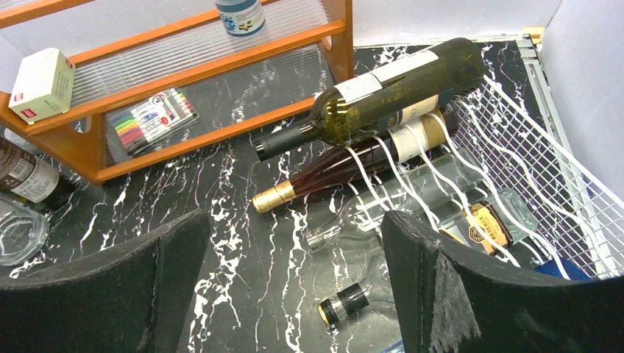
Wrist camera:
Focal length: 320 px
Operator: Which way does the rack located at (185,53) travel if it's shoved outward, away from the photo's middle, left or right?
Robot: left
Operator: When the gold foil cap located at (278,195) and the dark wine bottle located at (438,73) are slid together sideways, which edge of the gold foil cap located at (278,195) makes contact, left or right?
Robot: right
Operator: If this photo were printed on thin paper, held up to a light and viewed from the back, on which side would the rack located at (185,53) be: right or left?
Robot: right
Operator: Which way in the image would the dark wine bottle located at (438,73) need to slide to cover the gold foil cap located at (278,195), left or right?
Robot: left
